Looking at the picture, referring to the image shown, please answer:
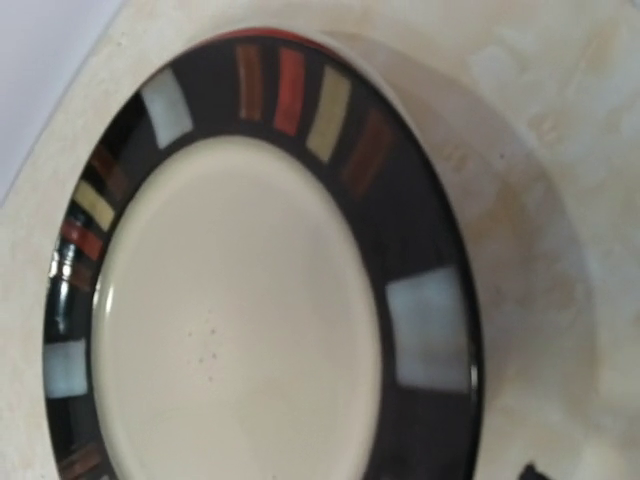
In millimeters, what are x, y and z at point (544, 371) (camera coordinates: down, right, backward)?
(37, 64, -133)

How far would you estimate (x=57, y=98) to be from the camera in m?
0.361

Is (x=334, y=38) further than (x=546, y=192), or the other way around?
(x=334, y=38)

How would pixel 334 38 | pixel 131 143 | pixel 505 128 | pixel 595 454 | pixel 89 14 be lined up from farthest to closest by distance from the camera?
pixel 89 14, pixel 131 143, pixel 334 38, pixel 505 128, pixel 595 454

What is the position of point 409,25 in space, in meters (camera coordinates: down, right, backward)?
(-0.075, 0.033, -0.169)

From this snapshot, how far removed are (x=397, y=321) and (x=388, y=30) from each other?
10.6 cm

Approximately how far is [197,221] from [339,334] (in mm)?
79

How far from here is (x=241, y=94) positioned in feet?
0.569

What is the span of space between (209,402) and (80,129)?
8.60 inches

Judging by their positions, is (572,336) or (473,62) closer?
(572,336)

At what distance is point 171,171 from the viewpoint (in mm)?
207

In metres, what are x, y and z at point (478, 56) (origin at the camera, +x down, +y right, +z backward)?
(-0.058, 0.052, -0.153)

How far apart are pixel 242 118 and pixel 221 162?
21 mm

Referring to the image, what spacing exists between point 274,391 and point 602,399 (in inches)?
4.03

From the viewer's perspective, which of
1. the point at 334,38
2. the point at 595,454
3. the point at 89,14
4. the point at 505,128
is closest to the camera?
the point at 595,454

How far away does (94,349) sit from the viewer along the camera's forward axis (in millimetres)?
231

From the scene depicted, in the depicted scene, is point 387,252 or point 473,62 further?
point 473,62

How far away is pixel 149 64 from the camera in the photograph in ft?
0.886

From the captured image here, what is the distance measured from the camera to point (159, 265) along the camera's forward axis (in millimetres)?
211

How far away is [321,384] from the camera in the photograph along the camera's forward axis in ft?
0.511

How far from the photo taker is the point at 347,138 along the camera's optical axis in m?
0.140

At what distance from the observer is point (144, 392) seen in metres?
0.210

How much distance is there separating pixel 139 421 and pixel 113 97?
191mm
